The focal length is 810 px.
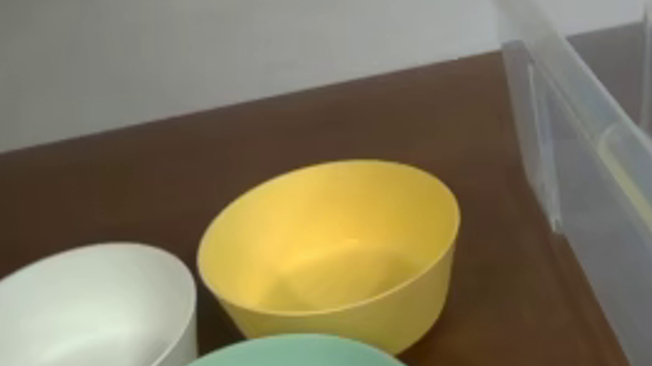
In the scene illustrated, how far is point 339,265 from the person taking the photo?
1.377 ft

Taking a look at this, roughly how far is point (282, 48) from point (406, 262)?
264 mm

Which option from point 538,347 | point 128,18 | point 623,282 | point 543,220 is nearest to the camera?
point 623,282

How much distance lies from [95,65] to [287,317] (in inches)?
14.41

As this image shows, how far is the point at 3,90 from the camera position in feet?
2.054

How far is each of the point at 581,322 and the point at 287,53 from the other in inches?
13.34

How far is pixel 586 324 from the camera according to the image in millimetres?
352

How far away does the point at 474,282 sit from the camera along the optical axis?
15.43 inches

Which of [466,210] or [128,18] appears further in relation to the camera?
[128,18]

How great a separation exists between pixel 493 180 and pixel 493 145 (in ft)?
0.133

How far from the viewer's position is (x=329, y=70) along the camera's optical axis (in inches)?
24.64

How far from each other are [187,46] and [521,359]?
37.4 cm

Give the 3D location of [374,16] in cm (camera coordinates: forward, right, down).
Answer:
(60.6, 3.6, -12.4)

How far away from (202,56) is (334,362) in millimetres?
371

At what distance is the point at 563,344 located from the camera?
34.5cm

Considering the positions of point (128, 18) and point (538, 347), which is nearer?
point (538, 347)

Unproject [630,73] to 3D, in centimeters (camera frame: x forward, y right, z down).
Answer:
(45.3, 16.9, -6.1)

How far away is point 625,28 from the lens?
44.1 centimetres

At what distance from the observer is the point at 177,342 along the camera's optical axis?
0.313 meters

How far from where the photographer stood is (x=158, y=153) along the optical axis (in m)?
0.590

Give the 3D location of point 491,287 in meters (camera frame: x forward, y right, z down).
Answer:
(0.386, 0.078, 0.050)

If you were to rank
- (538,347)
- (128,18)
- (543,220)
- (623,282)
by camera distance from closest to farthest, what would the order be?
(623,282) < (538,347) < (543,220) < (128,18)
